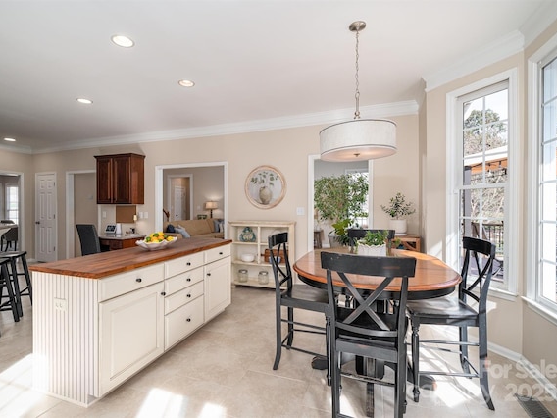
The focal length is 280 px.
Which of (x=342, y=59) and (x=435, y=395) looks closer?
(x=435, y=395)

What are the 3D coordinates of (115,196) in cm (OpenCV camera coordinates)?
(-307, -23, 513)

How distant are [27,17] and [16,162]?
5611mm

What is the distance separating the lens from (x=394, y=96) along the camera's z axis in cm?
359

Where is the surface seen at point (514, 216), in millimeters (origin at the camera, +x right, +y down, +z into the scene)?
(1948, 60, 2421)

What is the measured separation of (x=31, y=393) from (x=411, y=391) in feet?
8.54

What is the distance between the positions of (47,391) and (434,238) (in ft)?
11.7

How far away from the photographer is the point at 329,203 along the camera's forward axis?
6.44m

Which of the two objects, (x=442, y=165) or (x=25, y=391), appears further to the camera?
(x=442, y=165)

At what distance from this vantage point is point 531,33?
88.0 inches

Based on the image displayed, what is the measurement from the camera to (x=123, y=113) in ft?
13.1

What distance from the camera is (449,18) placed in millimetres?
2127

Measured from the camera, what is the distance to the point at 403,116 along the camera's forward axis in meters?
3.83

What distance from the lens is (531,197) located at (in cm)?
226

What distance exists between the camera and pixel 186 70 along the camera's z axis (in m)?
2.78

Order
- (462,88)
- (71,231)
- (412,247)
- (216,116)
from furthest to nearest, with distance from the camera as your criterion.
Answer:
(71,231) → (216,116) → (412,247) → (462,88)

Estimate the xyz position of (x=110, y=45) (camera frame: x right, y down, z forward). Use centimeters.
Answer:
(-143, -138, 231)

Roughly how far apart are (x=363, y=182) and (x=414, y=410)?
16.8ft

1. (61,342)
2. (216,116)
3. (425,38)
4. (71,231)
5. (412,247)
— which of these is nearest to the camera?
(61,342)

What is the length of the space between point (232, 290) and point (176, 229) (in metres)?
2.05

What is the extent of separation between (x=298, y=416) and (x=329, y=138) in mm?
1828

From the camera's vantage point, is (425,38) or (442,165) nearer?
(425,38)

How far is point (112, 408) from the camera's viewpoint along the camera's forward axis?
5.66ft
